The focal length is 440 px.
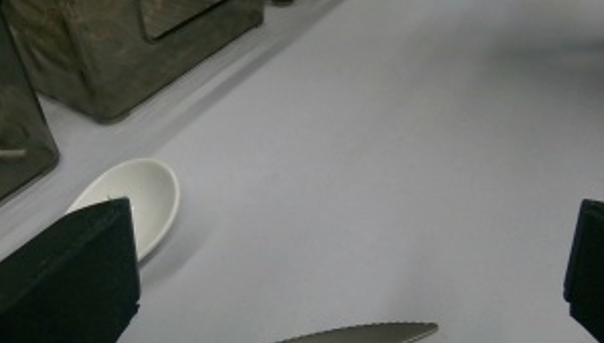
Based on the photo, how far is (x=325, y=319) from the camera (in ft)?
0.533

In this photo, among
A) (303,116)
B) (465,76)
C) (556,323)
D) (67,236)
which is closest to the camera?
(67,236)

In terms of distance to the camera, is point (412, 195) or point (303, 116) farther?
point (303, 116)

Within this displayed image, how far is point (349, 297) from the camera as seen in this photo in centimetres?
17.0

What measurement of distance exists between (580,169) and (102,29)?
251 millimetres

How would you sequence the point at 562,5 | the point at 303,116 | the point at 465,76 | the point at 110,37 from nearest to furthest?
1. the point at 110,37
2. the point at 303,116
3. the point at 465,76
4. the point at 562,5

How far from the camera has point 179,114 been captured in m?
0.244

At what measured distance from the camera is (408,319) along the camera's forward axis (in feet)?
0.539

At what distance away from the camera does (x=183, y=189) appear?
0.205 m

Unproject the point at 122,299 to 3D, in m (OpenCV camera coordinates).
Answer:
(-0.032, 0.023, 0.079)

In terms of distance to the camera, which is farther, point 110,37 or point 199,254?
point 110,37

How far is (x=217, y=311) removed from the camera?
16.3cm

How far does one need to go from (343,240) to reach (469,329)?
0.061 meters

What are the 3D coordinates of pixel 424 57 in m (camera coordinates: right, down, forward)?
(0.085, -0.078, 0.304)

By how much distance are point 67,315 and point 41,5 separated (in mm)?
178

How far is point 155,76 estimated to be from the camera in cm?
24.4

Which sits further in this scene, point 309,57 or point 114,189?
point 309,57

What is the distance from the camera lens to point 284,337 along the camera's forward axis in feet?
0.514

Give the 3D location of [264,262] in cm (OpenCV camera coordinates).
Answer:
(-1.5, 3.7, 17.9)

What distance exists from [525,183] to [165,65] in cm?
20.3

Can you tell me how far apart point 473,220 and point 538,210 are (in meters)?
0.035

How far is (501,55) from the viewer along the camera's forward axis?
0.314m

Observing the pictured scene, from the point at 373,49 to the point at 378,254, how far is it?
172 mm
